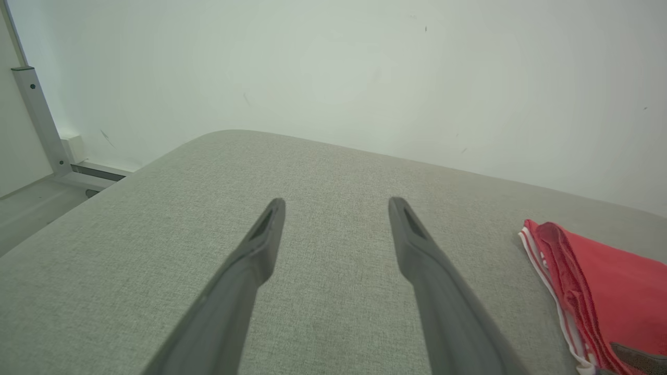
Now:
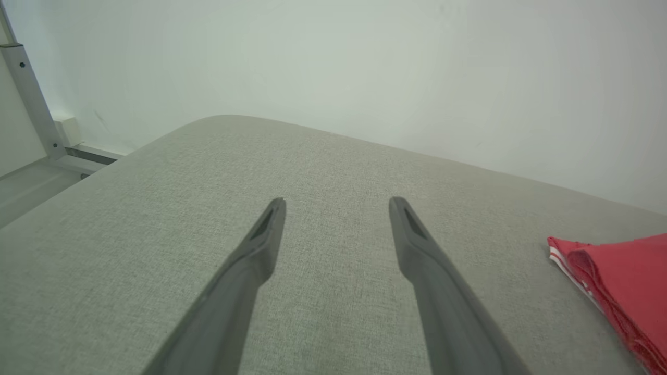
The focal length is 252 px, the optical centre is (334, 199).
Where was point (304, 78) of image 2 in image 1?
[300, 94]
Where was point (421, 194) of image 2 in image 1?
[411, 194]
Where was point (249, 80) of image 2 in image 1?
[250, 97]
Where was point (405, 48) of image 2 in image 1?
[392, 65]
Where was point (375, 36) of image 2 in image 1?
[365, 56]
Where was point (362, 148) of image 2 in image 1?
[357, 157]
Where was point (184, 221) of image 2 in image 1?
[204, 221]
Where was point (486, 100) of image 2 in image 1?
[469, 110]
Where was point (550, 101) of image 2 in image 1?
[527, 110]
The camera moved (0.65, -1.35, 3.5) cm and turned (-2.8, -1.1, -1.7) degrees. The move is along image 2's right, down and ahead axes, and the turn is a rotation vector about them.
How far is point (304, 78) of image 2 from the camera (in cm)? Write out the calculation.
Same point in image 1: (300, 94)
Lens distortion: small
Without the rotation = (300, 94) rotated by (2.8, 1.1, 1.7) degrees = (308, 79)
Parallax in x = 308 − 304 = 4 px, too small to triangulate
Depth by eye ≈ 56.8 cm
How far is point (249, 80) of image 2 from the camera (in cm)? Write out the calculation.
Same point in image 1: (250, 97)
Lens distortion: small
Without the rotation = (250, 97) rotated by (2.8, 1.1, 1.7) degrees = (257, 81)
Parallax in x = 257 − 249 = 8 px, too small to triangulate
Depth by eye ≈ 58.5 cm
